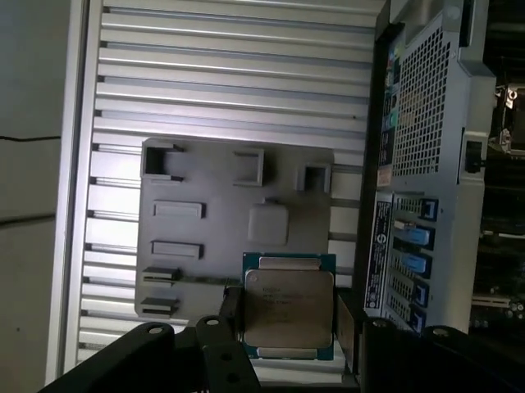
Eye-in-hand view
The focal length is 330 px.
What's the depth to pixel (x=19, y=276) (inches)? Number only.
48.1
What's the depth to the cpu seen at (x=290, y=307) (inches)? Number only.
6.1
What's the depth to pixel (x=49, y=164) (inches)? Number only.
47.7
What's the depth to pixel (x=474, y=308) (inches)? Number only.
13.7
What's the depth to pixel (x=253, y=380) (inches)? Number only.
3.1
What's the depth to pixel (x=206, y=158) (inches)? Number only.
14.6
